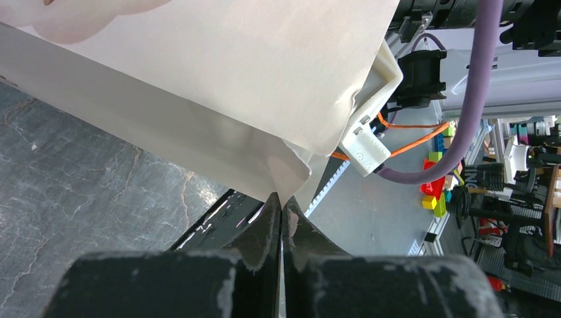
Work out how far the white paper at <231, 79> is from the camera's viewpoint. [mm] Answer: 110
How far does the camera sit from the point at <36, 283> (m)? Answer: 0.249
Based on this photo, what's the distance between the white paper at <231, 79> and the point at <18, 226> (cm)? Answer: 25.7
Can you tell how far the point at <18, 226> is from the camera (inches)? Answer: 9.4
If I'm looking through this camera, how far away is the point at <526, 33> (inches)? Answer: 7.6
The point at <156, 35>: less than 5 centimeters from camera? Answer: No
